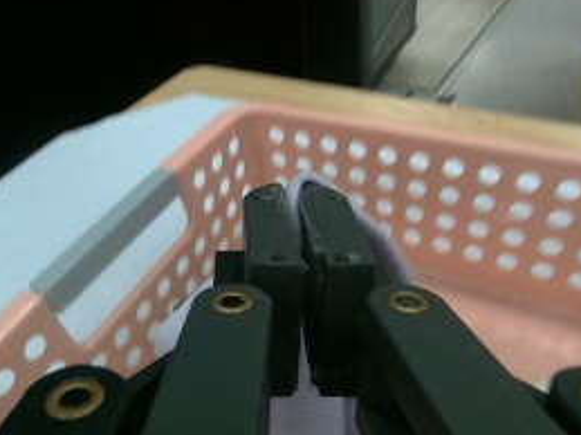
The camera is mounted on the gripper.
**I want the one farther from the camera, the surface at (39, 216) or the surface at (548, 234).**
the surface at (39, 216)

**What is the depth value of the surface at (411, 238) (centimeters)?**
25 centimeters

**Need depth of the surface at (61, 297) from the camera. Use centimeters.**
18 centimeters

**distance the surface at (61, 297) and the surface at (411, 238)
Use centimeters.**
17 centimeters

